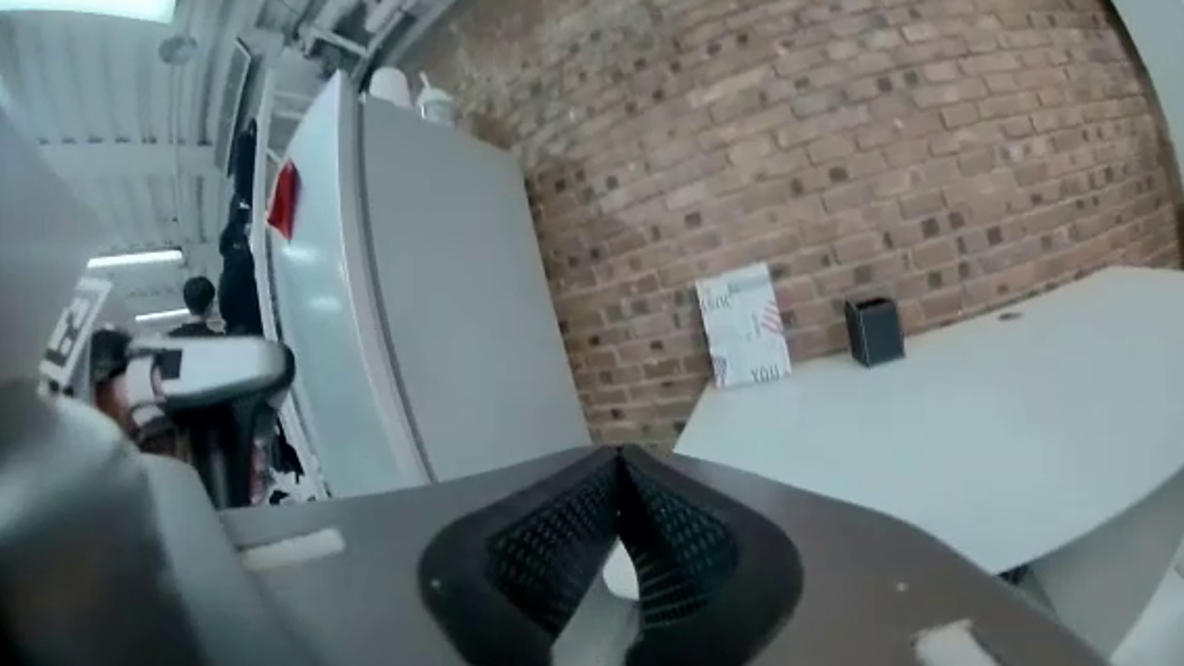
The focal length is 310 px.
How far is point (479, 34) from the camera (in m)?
0.978
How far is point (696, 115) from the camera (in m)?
0.724
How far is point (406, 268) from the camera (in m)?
0.475
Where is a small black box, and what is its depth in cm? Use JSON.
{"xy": [873, 330], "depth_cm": 51.0}
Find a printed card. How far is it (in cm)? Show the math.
Position in the image: (744, 326)
Edges: (707, 334), (780, 318)
Size in the image = √((780 - 707)² + (334 - 318)²) = 75 px
Real size ≈ 16.8 cm
Depth = focal length · real size / size in the image = 310 · 16.8 / 75 = 69.4 cm
